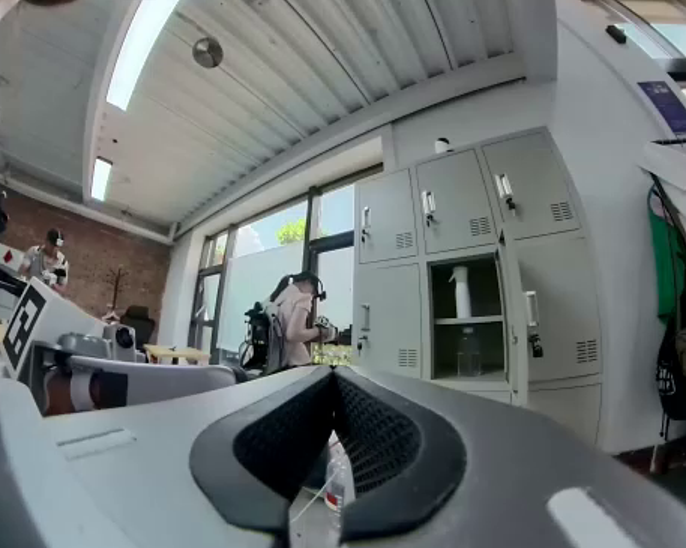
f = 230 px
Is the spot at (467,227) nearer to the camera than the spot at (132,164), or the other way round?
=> spot at (467,227)
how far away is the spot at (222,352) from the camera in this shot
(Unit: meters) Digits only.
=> 2.52
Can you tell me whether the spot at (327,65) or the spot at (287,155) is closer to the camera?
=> spot at (327,65)
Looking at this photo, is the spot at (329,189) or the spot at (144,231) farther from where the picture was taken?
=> spot at (144,231)
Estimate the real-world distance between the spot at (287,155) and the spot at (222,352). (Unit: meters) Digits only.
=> 2.37
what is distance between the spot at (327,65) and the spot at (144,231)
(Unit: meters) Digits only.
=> 3.88
